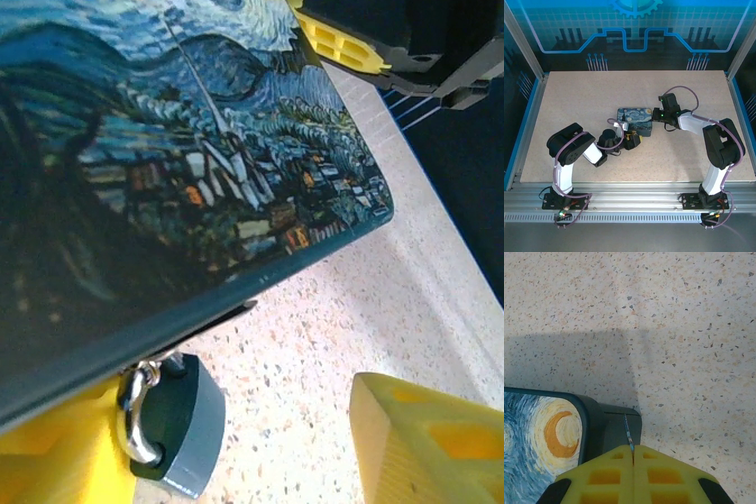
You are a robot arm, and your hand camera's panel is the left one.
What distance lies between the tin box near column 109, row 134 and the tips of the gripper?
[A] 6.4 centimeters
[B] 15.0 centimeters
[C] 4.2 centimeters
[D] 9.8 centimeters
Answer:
A
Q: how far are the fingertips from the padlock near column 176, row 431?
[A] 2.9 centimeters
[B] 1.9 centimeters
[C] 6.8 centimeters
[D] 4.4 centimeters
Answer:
B
